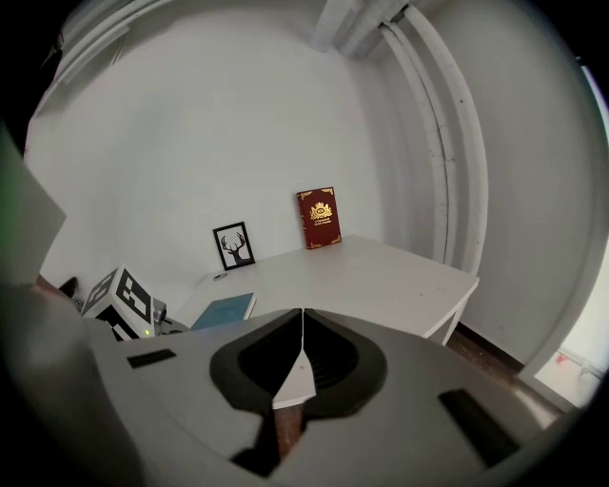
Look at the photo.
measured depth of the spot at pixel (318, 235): 68.3 cm.
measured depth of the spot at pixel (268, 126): 57.6 cm.
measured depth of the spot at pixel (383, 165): 75.1 cm.
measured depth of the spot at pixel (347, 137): 67.4 cm.
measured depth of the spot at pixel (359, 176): 73.0 cm.
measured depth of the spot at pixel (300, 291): 38.2 cm.
